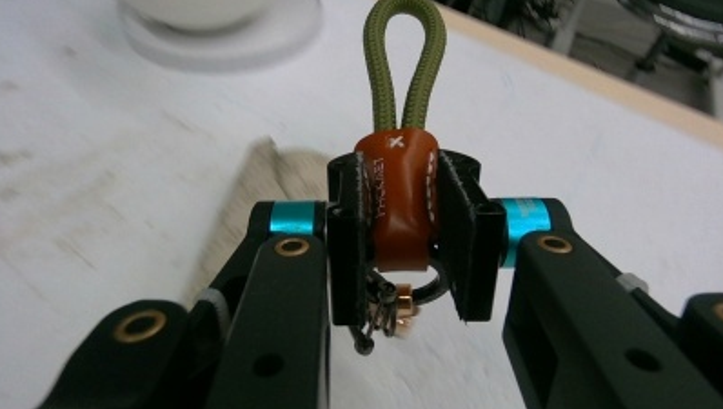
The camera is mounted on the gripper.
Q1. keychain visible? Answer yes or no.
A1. yes

